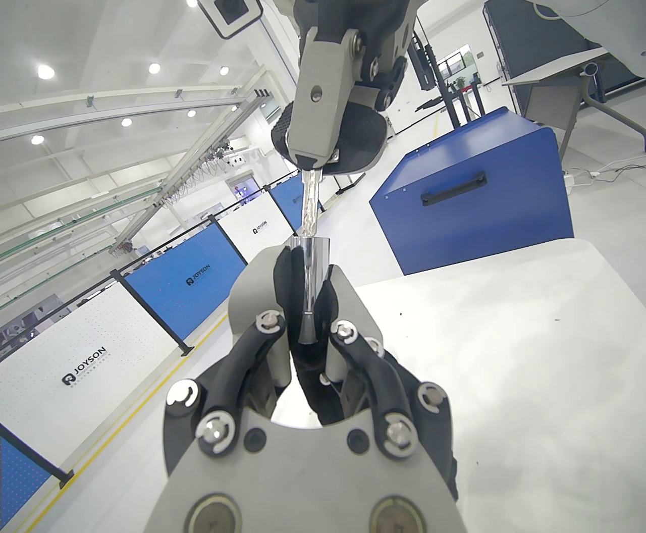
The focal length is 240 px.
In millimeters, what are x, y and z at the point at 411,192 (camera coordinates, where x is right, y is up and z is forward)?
(262, 203, 613)

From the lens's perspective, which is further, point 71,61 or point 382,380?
point 71,61

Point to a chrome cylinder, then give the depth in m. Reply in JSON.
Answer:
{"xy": [310, 274], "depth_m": 0.110}

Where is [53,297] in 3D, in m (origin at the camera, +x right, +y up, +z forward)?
(-4.303, -0.434, 3.775)

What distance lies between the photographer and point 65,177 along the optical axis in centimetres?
422.8

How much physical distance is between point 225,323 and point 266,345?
3126 millimetres

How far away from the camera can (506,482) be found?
0.227 metres

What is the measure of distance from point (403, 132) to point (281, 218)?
506.9 centimetres

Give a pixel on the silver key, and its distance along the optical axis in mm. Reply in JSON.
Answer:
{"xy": [310, 201], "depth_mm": 124}

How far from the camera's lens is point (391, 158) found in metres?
5.892

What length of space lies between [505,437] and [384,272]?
175.7 centimetres

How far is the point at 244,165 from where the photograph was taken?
6766mm

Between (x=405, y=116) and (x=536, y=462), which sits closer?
(x=536, y=462)

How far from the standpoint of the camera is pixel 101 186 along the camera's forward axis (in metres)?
4.870

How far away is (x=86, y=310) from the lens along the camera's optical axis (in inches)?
98.79

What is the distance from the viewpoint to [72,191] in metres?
4.490

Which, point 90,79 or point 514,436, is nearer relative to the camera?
point 514,436

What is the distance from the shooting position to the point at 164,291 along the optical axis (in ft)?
9.208

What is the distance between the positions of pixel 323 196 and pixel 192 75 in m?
3.626
